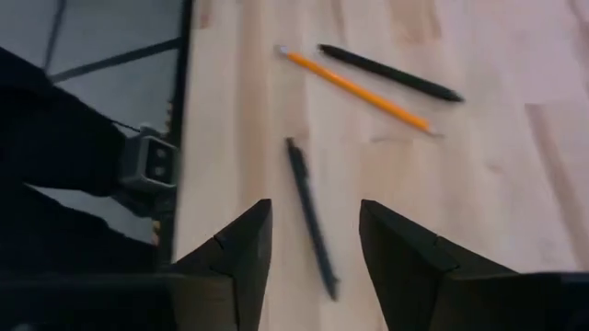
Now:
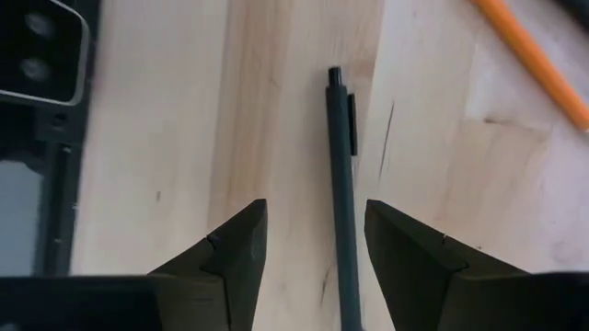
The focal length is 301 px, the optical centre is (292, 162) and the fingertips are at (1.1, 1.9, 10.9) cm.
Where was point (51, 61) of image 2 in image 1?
[165, 166]
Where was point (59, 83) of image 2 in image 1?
[167, 176]
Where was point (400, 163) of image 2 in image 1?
[335, 177]
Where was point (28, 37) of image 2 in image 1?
[157, 158]
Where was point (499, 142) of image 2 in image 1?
[384, 151]
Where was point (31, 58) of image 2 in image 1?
[158, 166]
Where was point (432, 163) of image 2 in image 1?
[351, 172]
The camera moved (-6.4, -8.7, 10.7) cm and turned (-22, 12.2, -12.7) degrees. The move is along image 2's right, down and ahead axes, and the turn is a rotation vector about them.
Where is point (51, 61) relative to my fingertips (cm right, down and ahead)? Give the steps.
In image 1: (165, 166)
Lens distortion: small
With the camera's turn undone = (165, 166) rotated by (22, -12.2, 12.7) degrees = (80, -7)
Shift in y = -7 - 61 = -68 px
Pixels from centre = -7 - 162 = -169 px
Depth = (focal length * move down - pixels from centre * move ahead) / shift = (301 * (-8.7) - (-169) * 10.7) / (-68) = (-2618.7 - (-1808.3)) / (-68) = -810.4 / (-68) = 11.9 cm
Right of the camera ≈ -9.7 cm
Down from the camera ≈ -4.1 cm
Offset = (right, down, depth) - fingertips = (-9.7, -4.1, 11.9) - (1.1, 1.9, 10.9) = (-10.8, -6.0, 1.0) cm
Would the fingertips close on that exact spot? no
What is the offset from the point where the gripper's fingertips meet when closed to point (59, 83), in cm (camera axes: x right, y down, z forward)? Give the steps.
In image 1: (167, 176)
Lens distortion: small
With the camera's turn undone = (167, 176) rotated by (22, -12.2, 12.7) degrees = (82, 7)
Shift in y = 7 - 83 = -76 px
Pixels from centre = 7 - 162 = -155 px
Depth = (focal length * move down - pixels from centre * move ahead) / shift = (301 * (-8.7) - (-155) * 10.7) / (-76) = (-2618.7 - (-1658.5)) / (-76) = -960.2 / (-76) = 12.6 cm
Right of the camera ≈ -9.9 cm
Down from the camera ≈ -3.4 cm
Offset = (right, down, depth) - fingertips = (-9.9, -3.4, 12.6) - (1.1, 1.9, 10.9) = (-11.0, -5.3, 1.7) cm
Would the fingertips close on that exact spot? no
